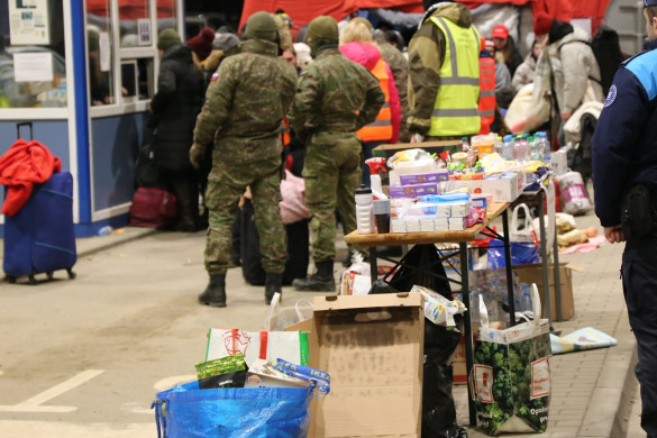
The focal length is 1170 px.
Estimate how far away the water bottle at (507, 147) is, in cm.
812.5
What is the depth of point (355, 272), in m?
6.10
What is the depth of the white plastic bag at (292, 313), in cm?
566.8
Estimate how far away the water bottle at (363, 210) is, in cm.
593.0
